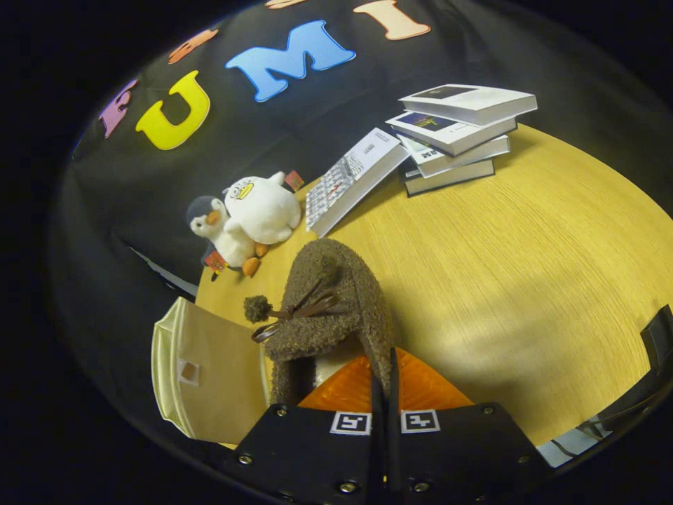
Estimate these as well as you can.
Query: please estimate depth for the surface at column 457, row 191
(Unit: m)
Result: roughly 0.325 meters
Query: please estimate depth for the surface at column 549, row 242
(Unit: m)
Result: roughly 0.188 meters
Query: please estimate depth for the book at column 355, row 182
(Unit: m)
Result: roughly 0.381 meters
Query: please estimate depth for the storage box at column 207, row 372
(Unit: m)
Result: roughly 0.245 meters
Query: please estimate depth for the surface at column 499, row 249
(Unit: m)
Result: roughly 0.232 meters
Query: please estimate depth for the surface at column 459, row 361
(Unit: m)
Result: roughly 0.189 meters
